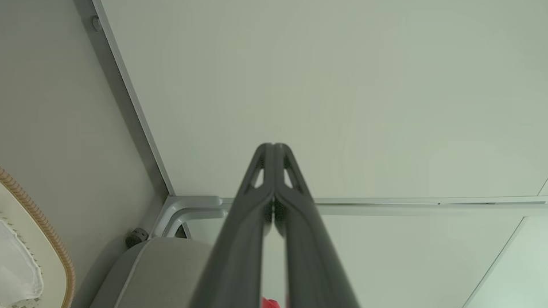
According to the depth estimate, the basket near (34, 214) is 36.4 centimeters from the camera.
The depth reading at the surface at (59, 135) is 56.6 centimeters.
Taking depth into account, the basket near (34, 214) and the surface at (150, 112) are 42.6 centimeters apart.
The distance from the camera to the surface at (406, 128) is 71.6 centimeters.
